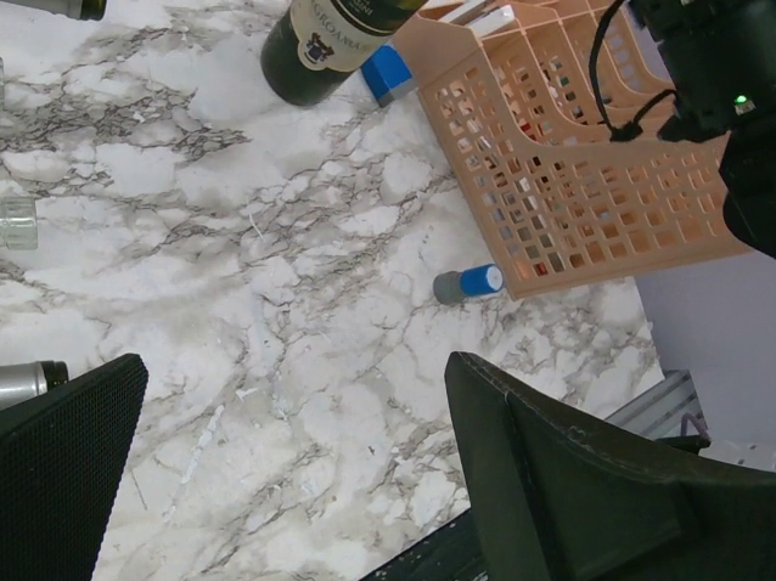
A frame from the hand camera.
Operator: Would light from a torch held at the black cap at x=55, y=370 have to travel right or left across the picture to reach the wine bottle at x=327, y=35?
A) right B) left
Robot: A
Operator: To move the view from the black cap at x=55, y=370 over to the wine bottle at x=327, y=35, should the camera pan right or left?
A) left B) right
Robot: B
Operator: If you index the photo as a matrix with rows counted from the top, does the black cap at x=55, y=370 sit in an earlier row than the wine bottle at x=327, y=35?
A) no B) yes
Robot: A
